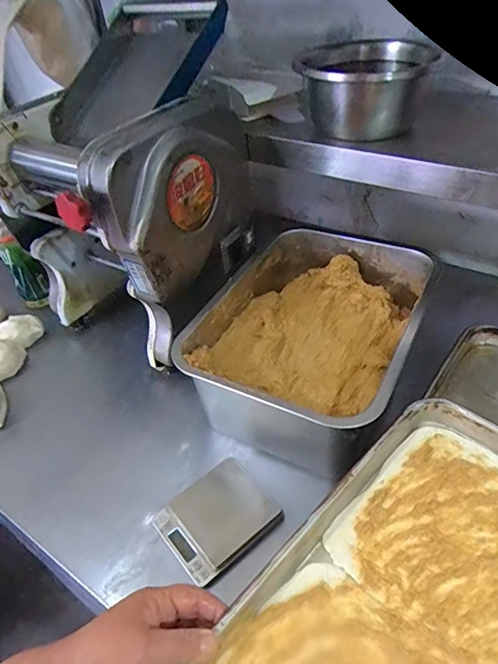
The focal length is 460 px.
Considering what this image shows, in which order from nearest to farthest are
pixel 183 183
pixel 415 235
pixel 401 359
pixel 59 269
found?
pixel 401 359, pixel 183 183, pixel 59 269, pixel 415 235

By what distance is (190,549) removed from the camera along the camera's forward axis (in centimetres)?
53.2

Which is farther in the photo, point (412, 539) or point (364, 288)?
point (364, 288)

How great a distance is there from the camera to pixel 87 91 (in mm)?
716

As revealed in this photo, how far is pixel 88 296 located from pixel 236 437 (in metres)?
0.43

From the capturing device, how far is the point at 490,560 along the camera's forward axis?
39.4 centimetres

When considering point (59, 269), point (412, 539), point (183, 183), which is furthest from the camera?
point (59, 269)

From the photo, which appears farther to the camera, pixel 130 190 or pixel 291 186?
pixel 291 186

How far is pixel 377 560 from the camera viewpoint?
1.309ft

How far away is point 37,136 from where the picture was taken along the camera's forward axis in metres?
0.69

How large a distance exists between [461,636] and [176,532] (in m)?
0.31

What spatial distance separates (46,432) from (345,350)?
18.81 inches

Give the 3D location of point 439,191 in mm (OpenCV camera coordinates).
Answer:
(233, -171, 567)

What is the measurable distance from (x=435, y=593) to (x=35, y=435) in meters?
0.60

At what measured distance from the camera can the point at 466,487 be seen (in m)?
0.44

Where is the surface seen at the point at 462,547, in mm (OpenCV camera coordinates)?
(185, 187, 403)

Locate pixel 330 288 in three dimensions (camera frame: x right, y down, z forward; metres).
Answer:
(0.124, -0.067, 0.712)

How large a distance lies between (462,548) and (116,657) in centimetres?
29.1

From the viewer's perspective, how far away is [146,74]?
0.79 meters

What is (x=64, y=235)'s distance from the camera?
773 mm

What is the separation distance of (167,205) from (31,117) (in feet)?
0.89

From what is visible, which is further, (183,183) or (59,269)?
(59,269)

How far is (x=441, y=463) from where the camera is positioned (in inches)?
18.15
